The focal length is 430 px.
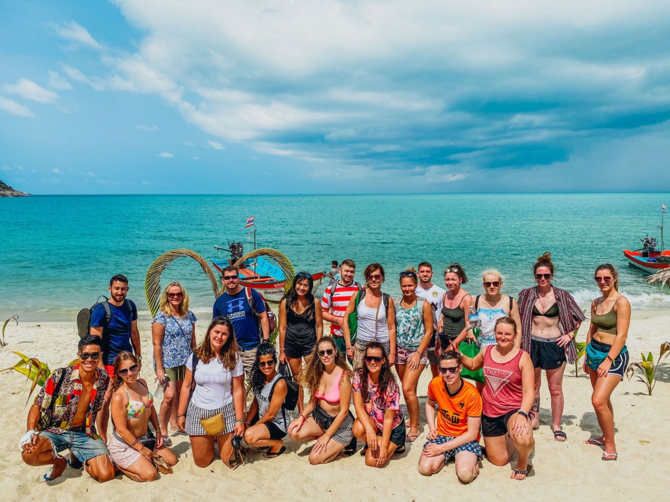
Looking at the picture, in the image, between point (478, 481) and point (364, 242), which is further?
point (364, 242)

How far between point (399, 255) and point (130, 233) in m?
37.1

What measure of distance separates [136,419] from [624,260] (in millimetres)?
33559

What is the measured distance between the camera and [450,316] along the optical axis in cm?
540

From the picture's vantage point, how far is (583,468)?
14.5 ft

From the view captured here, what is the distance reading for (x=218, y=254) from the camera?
38026mm

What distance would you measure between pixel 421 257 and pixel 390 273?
1067 centimetres

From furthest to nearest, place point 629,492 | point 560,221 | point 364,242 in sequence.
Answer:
point 560,221, point 364,242, point 629,492

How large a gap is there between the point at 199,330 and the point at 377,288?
25.7ft

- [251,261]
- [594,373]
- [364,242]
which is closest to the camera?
[594,373]

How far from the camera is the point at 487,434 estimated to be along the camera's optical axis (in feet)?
14.7

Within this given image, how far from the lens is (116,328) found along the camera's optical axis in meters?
4.96

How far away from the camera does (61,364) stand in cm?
856

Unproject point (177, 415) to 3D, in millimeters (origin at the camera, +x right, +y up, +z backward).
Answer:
(-1715, -1804, -4655)

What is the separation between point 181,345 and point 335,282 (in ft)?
7.29

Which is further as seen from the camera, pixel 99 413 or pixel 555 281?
pixel 555 281

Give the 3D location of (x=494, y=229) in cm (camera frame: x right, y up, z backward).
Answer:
(2237, 298, -5970)

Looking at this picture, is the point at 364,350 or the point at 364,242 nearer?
the point at 364,350

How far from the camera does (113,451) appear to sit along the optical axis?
440 cm

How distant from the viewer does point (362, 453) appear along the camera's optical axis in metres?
4.80

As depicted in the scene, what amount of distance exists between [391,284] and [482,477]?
15.8 m

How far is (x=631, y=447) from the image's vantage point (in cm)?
482

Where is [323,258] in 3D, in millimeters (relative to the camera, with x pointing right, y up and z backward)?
(-951, -622, -35343)
